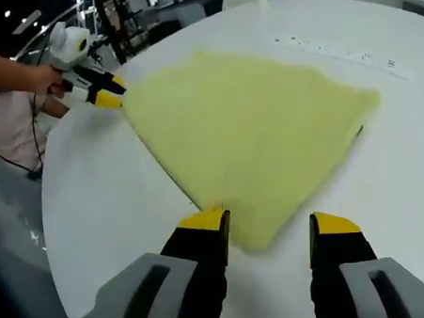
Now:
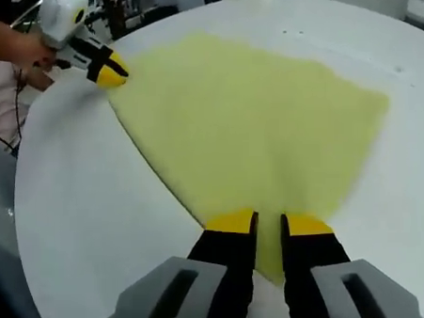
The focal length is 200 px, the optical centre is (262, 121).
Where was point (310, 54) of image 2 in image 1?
[303, 58]
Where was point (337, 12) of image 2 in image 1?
[331, 9]
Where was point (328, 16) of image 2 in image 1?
[322, 15]
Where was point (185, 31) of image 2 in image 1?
[187, 48]
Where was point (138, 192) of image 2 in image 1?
[155, 199]
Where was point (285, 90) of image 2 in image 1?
[277, 98]
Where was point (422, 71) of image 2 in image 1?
[417, 59]
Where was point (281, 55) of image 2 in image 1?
[275, 63]
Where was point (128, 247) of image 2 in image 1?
[148, 246]
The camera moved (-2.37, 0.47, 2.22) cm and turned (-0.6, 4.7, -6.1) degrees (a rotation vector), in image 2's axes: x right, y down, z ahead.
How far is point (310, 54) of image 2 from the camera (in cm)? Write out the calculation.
Same point in image 1: (303, 58)
Lens distortion: too large to triangulate
Estimated depth ≈ 29.7 cm
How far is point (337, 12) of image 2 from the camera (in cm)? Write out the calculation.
Same point in image 1: (331, 9)
Lens distortion: too large to triangulate
Estimated depth ≈ 55.0 cm
